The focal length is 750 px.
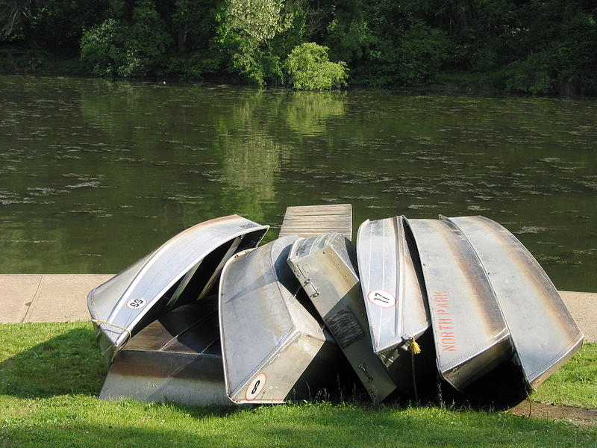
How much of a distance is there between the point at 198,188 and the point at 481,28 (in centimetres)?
2942

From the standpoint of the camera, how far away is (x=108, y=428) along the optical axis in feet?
16.7

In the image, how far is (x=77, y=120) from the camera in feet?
81.1

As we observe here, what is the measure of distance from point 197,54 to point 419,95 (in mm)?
12958

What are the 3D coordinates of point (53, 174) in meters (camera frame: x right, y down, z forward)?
(-5.59, -1.13, 17.20)

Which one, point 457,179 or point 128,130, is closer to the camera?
point 457,179

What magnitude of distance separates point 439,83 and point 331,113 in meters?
12.8

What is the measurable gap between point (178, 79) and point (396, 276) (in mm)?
35758

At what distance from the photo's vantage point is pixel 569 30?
3675cm

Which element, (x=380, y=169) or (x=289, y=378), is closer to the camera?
(x=289, y=378)

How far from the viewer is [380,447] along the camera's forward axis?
4.72m

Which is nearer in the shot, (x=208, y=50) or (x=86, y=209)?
(x=86, y=209)

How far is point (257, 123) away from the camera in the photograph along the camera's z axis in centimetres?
2527

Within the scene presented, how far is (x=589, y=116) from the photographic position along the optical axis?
27547 mm

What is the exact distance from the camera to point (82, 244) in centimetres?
1234

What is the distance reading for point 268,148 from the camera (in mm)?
20828

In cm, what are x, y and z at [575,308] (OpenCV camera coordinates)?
(320, 98, 871)

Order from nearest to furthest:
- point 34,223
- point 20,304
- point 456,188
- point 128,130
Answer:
point 20,304, point 34,223, point 456,188, point 128,130

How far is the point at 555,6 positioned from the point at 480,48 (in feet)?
13.9

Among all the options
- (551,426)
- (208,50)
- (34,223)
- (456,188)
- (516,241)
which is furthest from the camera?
(208,50)

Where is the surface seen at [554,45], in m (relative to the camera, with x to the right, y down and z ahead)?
(12.61, -8.78, 37.19)

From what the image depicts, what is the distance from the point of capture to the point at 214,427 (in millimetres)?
5352

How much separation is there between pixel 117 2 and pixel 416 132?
24.3 metres
